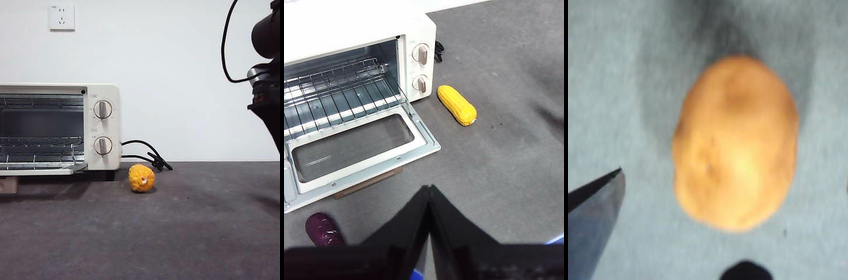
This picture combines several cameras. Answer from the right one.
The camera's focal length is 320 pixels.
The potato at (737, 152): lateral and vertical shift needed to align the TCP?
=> Shift it 0.2 cm to the left and 0.7 cm up.
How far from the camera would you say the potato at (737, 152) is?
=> Somewhere near 13.9 cm.
